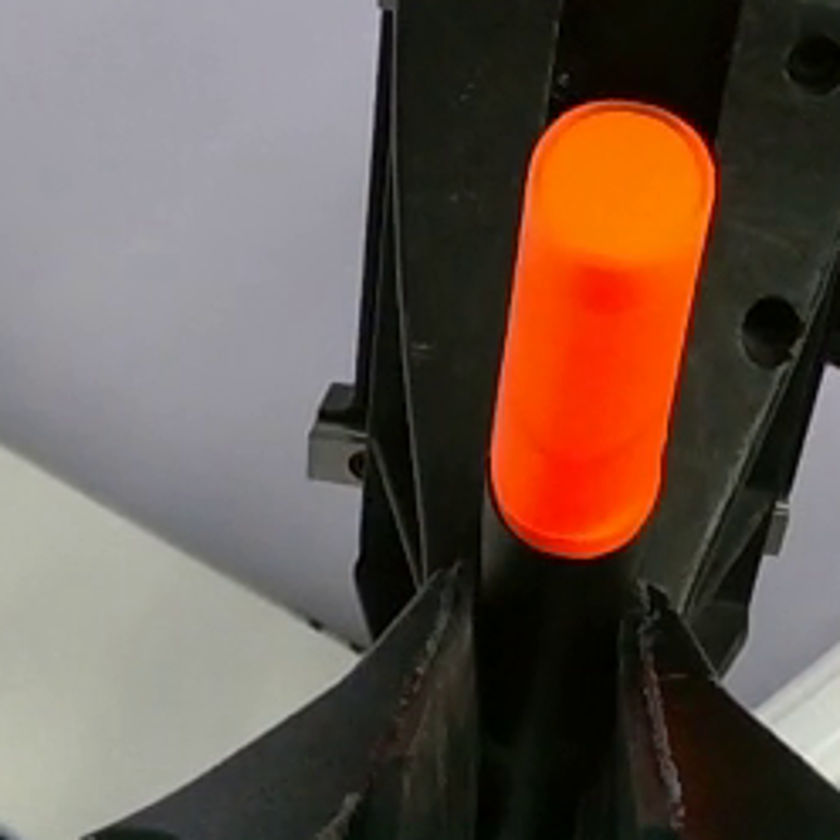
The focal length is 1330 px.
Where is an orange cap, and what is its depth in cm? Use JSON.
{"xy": [624, 181], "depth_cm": 11.2}
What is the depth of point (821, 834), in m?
0.079
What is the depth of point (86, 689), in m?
0.653
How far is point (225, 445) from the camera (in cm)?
80.5
